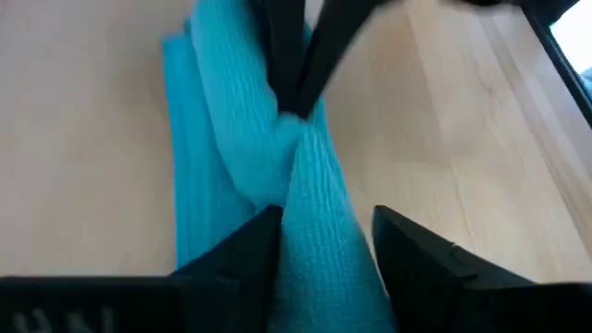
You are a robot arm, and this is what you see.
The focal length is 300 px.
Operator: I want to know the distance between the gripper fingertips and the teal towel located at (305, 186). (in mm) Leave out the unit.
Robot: 20
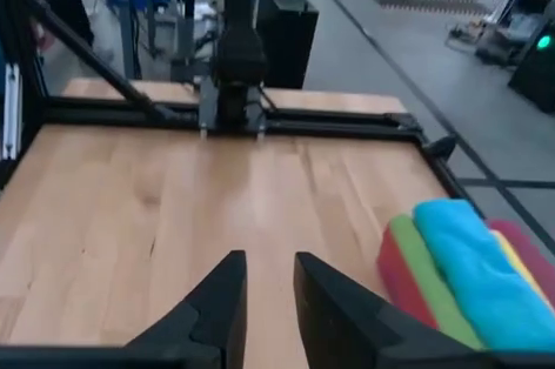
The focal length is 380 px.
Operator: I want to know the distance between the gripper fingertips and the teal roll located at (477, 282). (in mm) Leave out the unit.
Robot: 370
